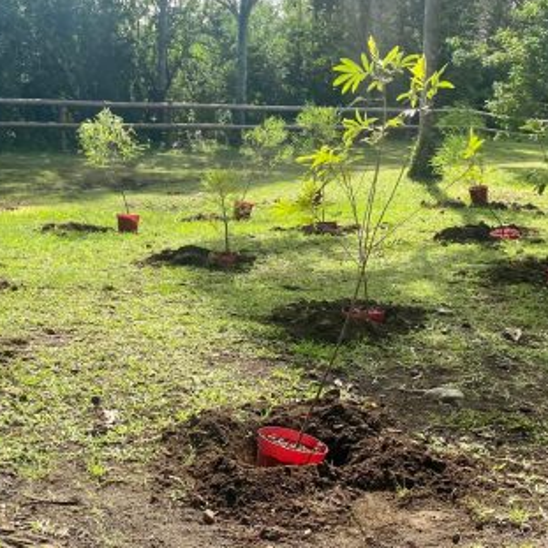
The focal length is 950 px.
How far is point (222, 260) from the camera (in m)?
8.070
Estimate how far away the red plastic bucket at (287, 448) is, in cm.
380.9
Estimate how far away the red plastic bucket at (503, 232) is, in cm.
970.3
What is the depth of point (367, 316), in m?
6.176
